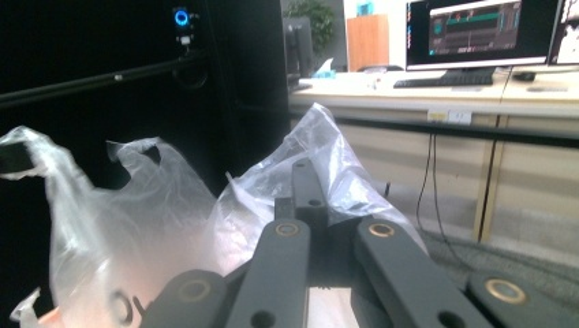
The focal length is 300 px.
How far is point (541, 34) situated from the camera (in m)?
1.26

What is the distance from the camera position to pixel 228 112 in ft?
5.14

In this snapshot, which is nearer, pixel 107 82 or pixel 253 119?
pixel 107 82

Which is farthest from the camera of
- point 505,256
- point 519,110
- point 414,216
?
point 414,216

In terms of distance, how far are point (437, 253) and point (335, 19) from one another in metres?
3.44

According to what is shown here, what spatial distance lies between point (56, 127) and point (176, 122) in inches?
18.89

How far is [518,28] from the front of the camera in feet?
4.26

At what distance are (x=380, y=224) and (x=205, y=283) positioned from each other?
4.2 cm

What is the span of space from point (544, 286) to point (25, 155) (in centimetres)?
165.1

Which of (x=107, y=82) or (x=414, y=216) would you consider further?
(x=414, y=216)

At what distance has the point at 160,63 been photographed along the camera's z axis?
135.7cm

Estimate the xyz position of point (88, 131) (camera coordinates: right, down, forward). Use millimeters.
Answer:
(-791, -125, 1162)

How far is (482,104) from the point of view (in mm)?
1178

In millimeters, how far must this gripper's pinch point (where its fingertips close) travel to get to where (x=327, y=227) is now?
33

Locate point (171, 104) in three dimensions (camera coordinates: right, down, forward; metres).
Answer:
(-0.560, -0.281, 1.411)

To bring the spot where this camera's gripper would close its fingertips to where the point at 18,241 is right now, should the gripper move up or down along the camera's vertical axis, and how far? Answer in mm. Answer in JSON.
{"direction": "down", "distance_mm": 240}

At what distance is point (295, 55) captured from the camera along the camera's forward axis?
2.01m

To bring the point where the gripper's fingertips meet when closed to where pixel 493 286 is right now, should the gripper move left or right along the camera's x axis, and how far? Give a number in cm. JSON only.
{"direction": "right", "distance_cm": 2.8}

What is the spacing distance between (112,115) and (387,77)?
1434 mm

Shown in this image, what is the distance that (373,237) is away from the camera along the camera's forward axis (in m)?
0.07

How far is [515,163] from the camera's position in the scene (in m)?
1.23

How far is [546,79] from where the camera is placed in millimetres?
1217

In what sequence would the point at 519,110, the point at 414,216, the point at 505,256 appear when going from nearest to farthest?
the point at 519,110 < the point at 505,256 < the point at 414,216

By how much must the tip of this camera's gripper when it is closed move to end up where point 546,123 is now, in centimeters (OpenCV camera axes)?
(92.1, -15.0, 94.9)

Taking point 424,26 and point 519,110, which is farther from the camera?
point 424,26

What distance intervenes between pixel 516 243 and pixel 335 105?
1.10 m

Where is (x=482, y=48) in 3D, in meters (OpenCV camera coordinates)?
(0.924, -0.548, 1.404)
